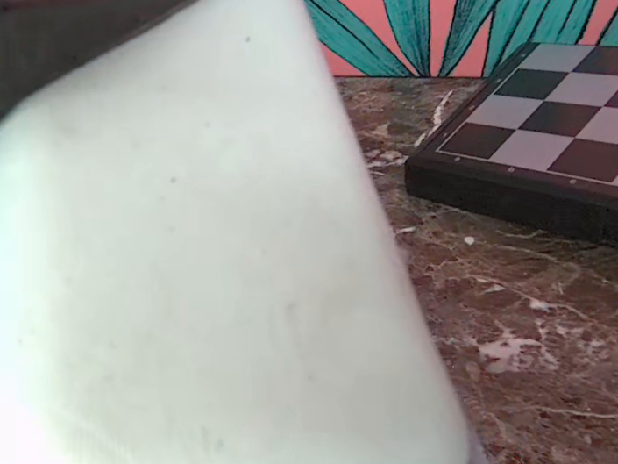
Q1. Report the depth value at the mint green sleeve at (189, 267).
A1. The camera is 3.7 inches from the mint green sleeve at (189, 267).

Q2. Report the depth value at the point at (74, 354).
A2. The camera is 3.1 inches from the point at (74, 354).

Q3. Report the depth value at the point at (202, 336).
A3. The camera is 3.5 inches from the point at (202, 336).

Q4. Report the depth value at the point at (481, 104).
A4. The camera is 19.2 inches from the point at (481, 104).

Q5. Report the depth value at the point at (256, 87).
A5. The camera is 4.9 inches from the point at (256, 87).

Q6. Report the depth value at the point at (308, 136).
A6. The camera is 4.8 inches from the point at (308, 136).

